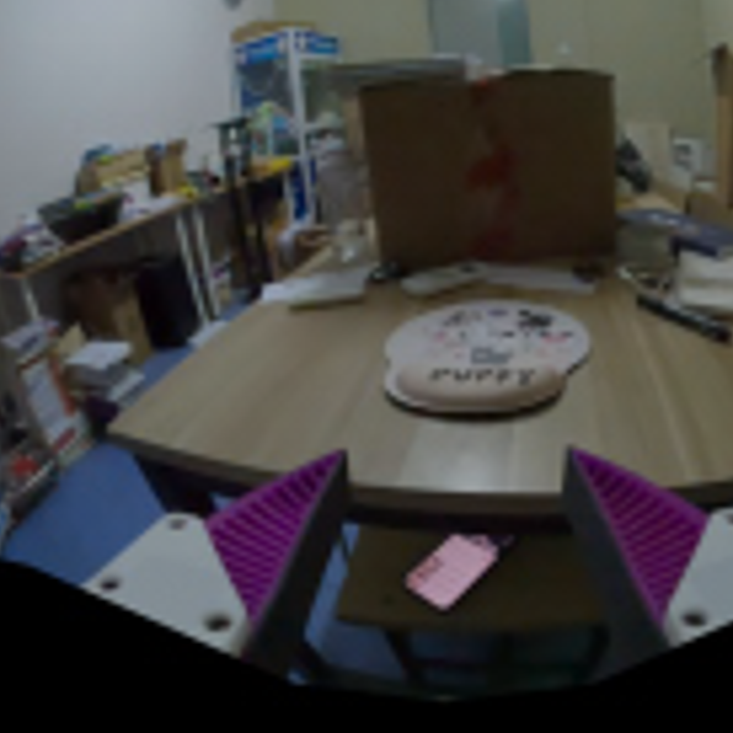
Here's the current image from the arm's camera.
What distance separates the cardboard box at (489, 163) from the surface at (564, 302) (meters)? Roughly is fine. About 0.27 m
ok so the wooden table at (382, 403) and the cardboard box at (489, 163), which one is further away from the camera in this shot The cardboard box
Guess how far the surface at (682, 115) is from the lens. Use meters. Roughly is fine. About 2.80 m
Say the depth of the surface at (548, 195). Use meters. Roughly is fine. About 0.68 m
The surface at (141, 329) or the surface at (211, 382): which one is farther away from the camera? The surface at (141, 329)
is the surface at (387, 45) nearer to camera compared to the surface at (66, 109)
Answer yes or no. No
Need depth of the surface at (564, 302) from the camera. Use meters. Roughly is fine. About 0.58 m
